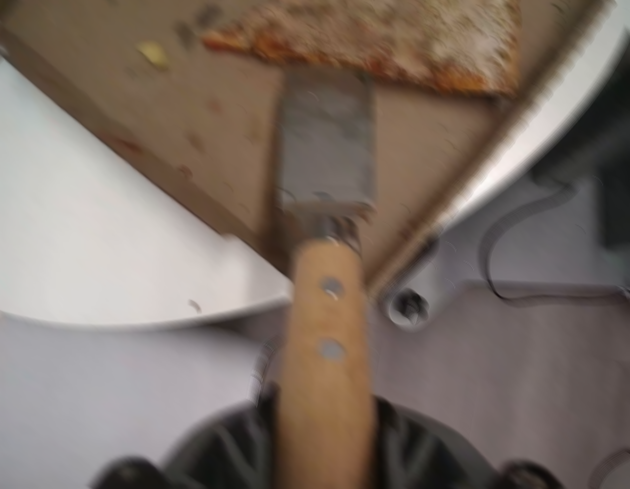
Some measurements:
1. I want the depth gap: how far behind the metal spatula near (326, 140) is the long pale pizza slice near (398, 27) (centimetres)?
7 cm
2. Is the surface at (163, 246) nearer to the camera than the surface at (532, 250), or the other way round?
the surface at (163, 246)
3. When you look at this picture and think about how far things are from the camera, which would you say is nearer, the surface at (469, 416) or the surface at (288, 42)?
the surface at (288, 42)
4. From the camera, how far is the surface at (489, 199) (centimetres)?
90 cm
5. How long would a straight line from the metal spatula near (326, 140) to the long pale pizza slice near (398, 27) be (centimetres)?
13 cm
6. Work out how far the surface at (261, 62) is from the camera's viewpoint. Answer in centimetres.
28 cm
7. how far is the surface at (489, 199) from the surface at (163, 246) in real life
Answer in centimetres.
81 cm
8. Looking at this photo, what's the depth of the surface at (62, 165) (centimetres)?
30 cm
